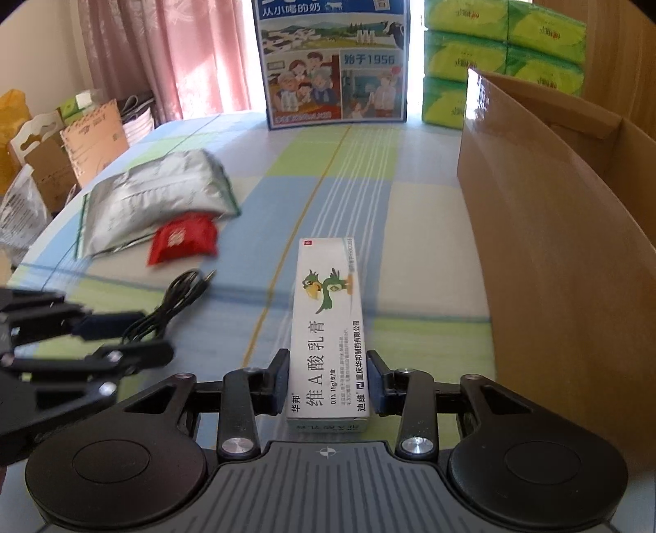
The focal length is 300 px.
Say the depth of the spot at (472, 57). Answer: In camera coordinates, the spot at (472, 57) has a depth of 32.7 cm.
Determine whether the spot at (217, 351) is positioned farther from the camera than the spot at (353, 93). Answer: No.
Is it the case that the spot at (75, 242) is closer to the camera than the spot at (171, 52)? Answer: Yes.
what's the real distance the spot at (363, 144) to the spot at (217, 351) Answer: The spot at (217, 351) lies at a distance from the spot at (363, 144) of about 32.3 cm.
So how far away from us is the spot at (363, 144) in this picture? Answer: The z-distance from the camera to the spot at (363, 144) is 38.1 cm.
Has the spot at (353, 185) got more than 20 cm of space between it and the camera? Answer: Yes.
